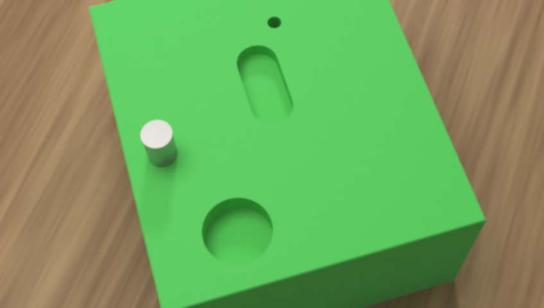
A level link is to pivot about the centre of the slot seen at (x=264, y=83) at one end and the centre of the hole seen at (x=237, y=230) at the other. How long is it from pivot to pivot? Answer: 6.7 centimetres.
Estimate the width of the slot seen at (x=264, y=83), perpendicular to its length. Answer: 1.8 centimetres.
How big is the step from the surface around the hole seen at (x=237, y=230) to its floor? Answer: 1.1 centimetres.
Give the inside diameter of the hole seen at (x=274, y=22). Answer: 0.6 centimetres.
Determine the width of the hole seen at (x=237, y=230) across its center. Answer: 2.8 centimetres.
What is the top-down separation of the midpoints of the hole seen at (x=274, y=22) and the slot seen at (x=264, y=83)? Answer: 3.2 centimetres.
